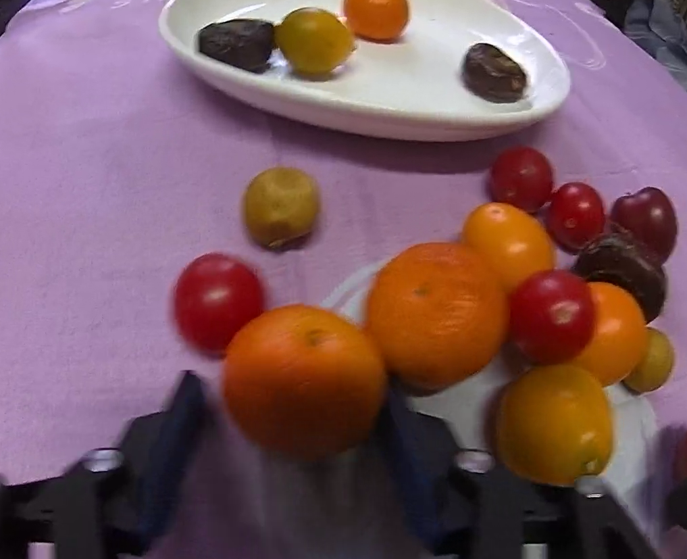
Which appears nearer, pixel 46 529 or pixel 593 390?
pixel 46 529

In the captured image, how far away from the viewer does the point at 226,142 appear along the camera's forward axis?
17.9 cm

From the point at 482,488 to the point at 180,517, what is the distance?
8.2 cm

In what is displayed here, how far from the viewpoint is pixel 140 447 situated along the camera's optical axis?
7.9 cm

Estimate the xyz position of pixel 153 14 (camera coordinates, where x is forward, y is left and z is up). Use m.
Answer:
(0.252, 0.141, 0.210)

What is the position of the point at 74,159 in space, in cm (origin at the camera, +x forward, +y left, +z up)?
(16.4, 12.8, 5.9)

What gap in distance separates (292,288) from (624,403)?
141 millimetres

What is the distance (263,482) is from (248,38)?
0.660ft

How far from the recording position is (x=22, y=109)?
0.182m

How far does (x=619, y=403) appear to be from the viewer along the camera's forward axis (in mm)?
135

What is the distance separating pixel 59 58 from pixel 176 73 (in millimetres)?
109

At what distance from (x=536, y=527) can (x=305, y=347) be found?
0.068 m

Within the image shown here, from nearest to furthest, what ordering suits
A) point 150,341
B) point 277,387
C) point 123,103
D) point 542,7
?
point 277,387 < point 150,341 < point 123,103 < point 542,7

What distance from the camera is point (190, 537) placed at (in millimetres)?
95

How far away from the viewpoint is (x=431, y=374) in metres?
0.113

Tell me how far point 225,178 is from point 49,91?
0.506 ft

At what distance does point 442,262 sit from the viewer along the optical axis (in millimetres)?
118

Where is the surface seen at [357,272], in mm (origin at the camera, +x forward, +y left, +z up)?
(150, -5, 2)

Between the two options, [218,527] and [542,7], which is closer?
[218,527]

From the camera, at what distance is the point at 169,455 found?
0.258ft

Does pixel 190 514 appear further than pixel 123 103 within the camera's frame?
No

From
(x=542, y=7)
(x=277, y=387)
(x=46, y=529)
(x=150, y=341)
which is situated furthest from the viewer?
(x=542, y=7)

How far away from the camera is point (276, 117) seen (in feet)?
0.626
